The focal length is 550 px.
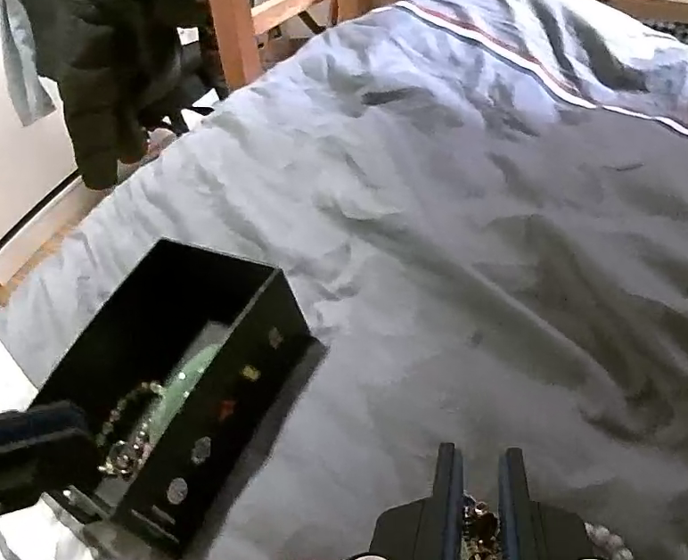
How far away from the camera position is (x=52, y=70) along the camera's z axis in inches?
50.11

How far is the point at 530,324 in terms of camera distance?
0.298 meters

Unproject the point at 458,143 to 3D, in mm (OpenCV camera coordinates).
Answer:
(93, -118, 452)

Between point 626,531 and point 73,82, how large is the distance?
149.3cm

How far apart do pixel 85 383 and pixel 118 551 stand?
0.114 meters

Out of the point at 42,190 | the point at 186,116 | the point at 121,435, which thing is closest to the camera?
the point at 121,435

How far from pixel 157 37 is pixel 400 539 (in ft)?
4.841

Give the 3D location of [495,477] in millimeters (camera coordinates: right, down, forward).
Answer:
(73, 98, 254)

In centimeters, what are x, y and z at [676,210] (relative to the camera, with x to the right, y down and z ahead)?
(22.6, -5.4, 32.9)

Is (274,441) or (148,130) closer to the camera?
(274,441)

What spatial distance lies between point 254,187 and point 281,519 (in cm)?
27.2

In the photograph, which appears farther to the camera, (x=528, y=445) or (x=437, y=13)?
(x=437, y=13)

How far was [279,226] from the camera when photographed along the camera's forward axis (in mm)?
423

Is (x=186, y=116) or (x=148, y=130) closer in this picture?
(x=148, y=130)

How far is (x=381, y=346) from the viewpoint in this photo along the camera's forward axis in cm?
33.8

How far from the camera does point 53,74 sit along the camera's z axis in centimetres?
127.8

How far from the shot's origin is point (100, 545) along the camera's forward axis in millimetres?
293

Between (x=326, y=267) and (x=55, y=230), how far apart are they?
201.3 cm

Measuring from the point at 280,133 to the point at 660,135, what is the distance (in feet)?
1.089

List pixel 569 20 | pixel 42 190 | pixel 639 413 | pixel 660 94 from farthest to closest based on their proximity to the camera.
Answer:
pixel 42 190, pixel 569 20, pixel 660 94, pixel 639 413

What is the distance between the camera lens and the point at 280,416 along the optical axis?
331 mm

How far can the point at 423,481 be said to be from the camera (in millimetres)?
268

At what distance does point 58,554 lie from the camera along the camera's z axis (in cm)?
29.0
